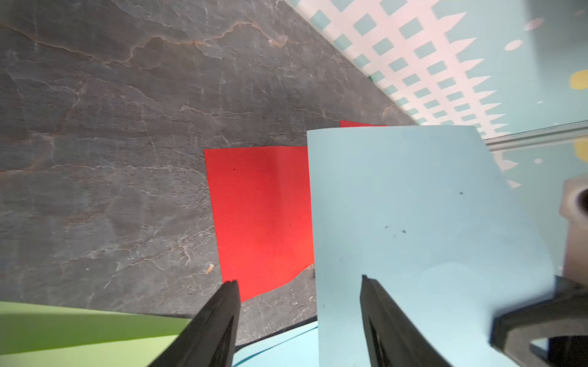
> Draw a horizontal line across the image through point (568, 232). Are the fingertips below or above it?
below
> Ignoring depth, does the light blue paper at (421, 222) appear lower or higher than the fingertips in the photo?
higher
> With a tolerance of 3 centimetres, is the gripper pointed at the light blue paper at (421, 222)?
no
